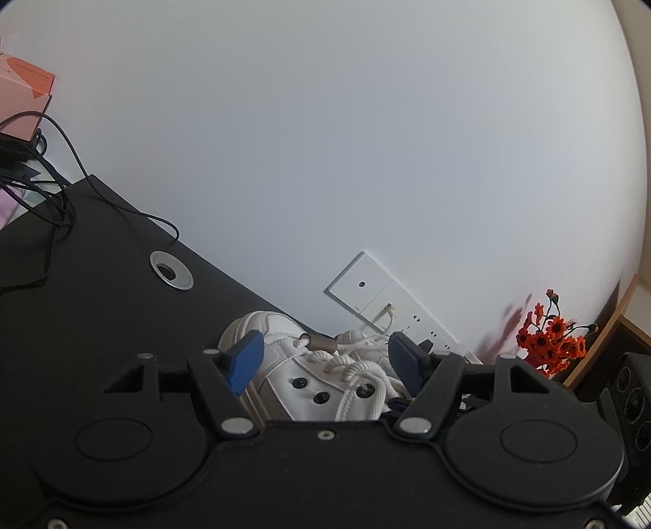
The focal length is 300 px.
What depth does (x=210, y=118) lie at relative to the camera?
336 mm

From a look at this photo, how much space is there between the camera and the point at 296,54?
331 mm

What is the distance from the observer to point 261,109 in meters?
0.35

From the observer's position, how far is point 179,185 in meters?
0.36

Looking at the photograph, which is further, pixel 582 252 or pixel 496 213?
pixel 582 252

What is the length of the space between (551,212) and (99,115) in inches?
38.35

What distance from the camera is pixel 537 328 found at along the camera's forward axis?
2.400ft

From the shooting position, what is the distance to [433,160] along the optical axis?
46.4 centimetres

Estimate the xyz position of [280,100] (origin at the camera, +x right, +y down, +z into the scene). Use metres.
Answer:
(-0.060, -0.215, 0.354)

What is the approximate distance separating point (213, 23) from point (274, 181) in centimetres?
24.3

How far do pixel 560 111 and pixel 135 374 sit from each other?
87.6 cm

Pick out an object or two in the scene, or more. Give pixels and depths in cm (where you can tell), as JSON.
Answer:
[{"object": "speaker", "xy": [631, 407]}, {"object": "white shoe", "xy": [293, 366], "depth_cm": 20.0}, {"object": "wall sockets", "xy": [366, 291], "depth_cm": 53.0}, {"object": "white lace", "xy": [346, 398]}, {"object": "black desk", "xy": [102, 309], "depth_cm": 17.9}, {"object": "pink box", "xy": [25, 93]}]

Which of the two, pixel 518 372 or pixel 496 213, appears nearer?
pixel 518 372

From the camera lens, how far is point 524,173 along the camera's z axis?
1.790ft

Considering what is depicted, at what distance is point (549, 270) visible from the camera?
74.8cm

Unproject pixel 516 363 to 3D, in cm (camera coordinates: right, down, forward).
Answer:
(6.2, 3.2, 8.0)

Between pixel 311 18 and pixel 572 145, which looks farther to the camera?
pixel 572 145

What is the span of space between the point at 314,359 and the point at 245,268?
0.27 metres
